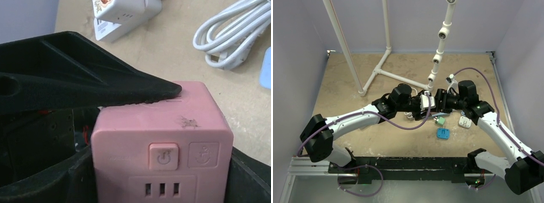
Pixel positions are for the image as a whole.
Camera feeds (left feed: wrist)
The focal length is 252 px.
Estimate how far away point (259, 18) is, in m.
0.258
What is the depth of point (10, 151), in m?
0.137
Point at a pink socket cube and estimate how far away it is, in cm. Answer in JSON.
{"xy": [162, 167], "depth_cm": 9.5}
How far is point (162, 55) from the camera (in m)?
0.406
